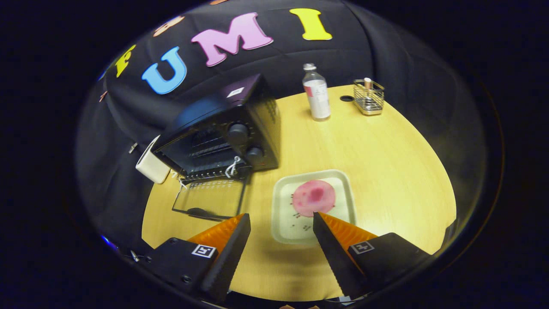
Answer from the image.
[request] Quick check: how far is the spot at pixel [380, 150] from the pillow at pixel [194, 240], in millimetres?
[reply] not found
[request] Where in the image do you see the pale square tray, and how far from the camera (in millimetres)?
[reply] [343, 189], 246 mm
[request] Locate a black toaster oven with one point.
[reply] [223, 128]
